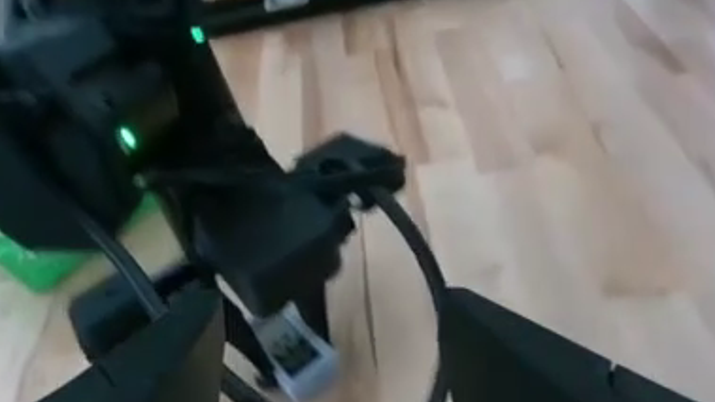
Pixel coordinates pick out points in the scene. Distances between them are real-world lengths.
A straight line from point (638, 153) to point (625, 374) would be 0.408 m long.
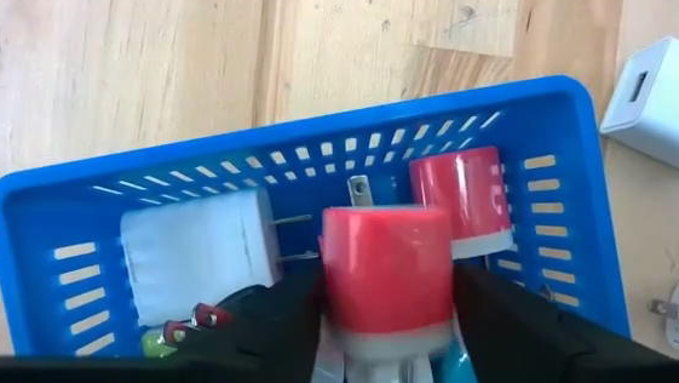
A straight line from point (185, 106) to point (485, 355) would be 0.133 m long.
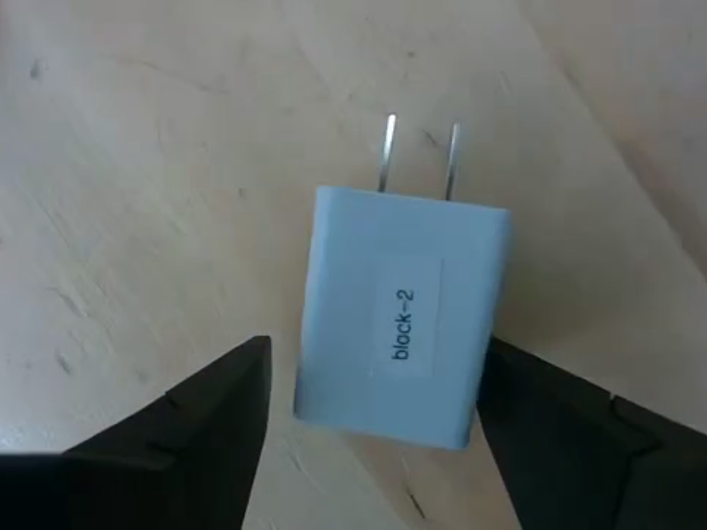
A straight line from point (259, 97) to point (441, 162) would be 0.041 m long.
